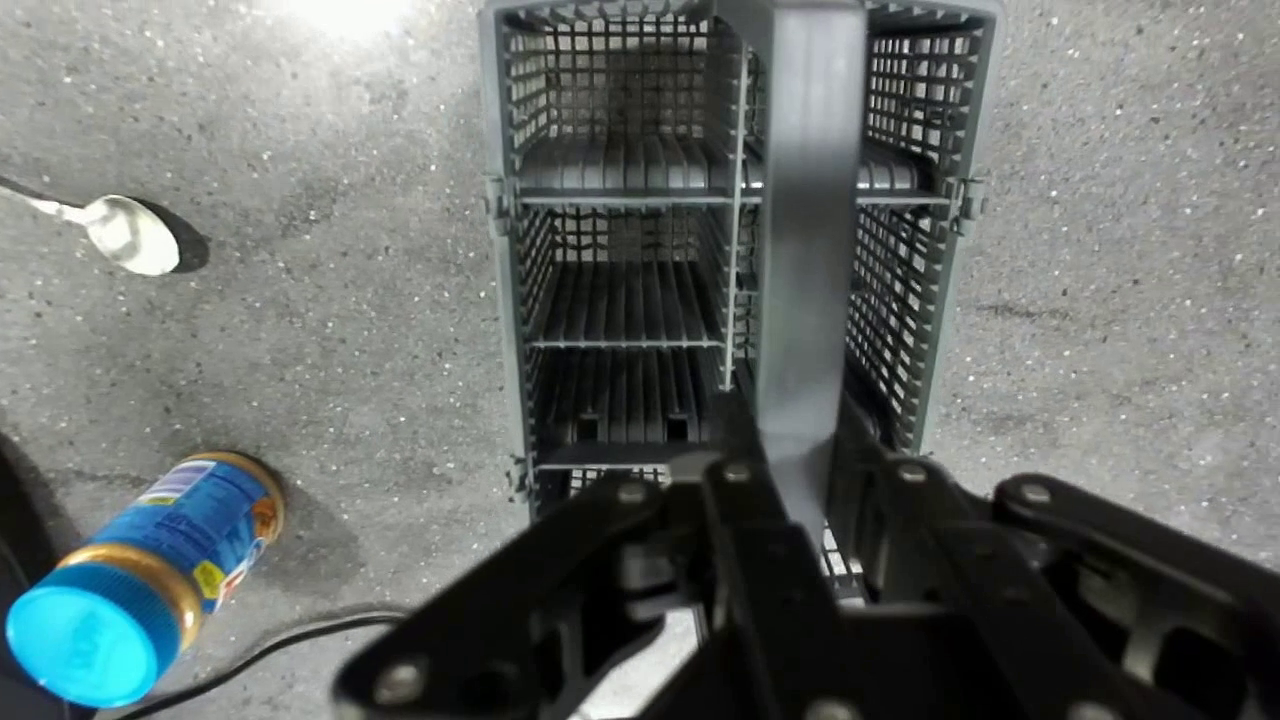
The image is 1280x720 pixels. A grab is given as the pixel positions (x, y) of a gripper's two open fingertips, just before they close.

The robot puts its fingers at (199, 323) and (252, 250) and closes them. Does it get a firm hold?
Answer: No

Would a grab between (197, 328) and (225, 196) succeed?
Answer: No

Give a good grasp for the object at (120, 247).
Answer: [[116, 269], [161, 187]]

